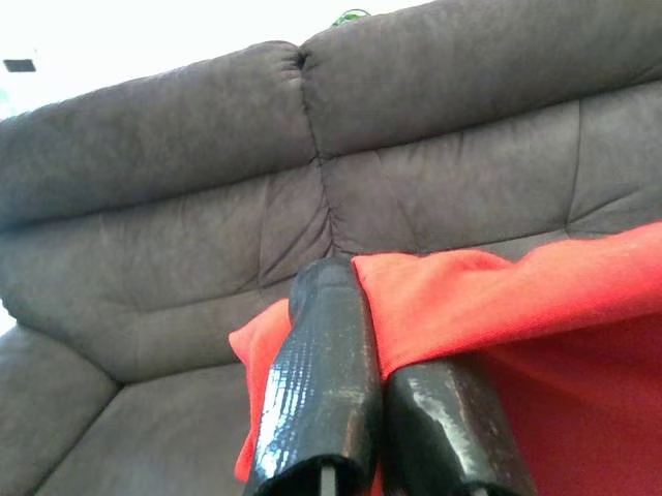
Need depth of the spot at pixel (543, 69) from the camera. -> Approx. 61.5 cm.
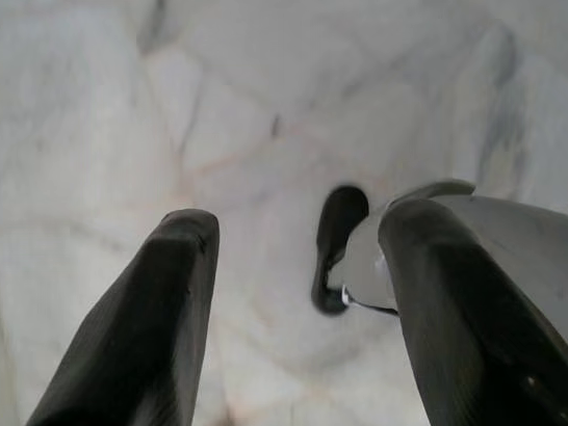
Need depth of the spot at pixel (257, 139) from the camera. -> Approx. 63.3 cm.
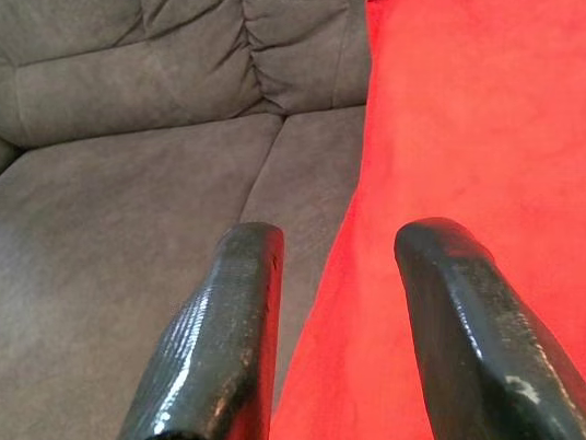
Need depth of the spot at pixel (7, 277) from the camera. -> Approx. 50.3 cm.
